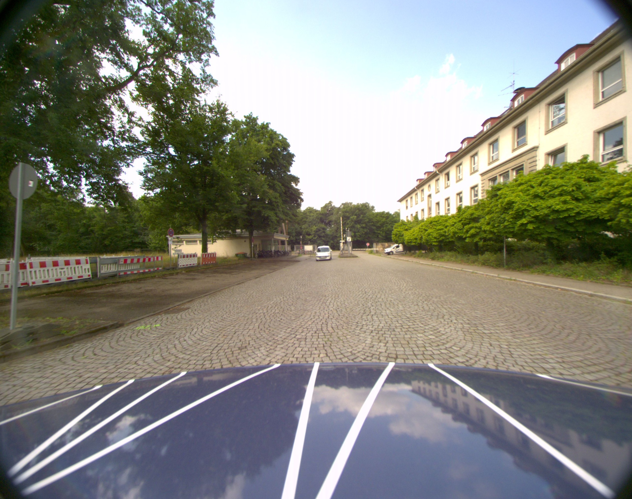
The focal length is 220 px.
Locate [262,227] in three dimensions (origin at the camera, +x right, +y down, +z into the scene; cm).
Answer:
(-669, -301, 2727)

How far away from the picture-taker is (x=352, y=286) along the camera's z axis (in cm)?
956

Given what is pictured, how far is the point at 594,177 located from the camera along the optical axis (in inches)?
360

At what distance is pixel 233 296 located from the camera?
832cm

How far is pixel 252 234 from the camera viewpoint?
1154 inches

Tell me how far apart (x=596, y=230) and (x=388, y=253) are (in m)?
29.3

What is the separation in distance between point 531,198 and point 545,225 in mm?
1309

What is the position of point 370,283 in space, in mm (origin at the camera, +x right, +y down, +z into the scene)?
(2417, 1411, 10043)

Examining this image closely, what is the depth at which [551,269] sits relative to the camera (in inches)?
403

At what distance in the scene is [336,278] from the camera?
12.0 metres

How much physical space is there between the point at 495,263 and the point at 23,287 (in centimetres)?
2225

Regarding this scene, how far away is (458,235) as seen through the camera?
16286 mm

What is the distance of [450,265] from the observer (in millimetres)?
16992

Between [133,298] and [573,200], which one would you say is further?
[573,200]

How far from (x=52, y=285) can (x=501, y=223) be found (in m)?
20.1

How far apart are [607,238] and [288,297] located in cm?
1435

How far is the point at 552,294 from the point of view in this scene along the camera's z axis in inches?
296

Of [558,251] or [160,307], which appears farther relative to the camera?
[558,251]

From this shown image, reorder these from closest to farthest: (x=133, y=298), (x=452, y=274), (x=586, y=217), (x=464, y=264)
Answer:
(x=133, y=298) → (x=586, y=217) → (x=452, y=274) → (x=464, y=264)

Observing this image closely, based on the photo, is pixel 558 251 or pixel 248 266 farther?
pixel 248 266

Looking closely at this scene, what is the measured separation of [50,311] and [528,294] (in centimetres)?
1495

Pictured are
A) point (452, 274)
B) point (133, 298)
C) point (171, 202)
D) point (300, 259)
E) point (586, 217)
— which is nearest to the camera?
point (133, 298)

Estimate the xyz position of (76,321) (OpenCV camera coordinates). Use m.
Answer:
(-6.07, 1.75, 5.59)
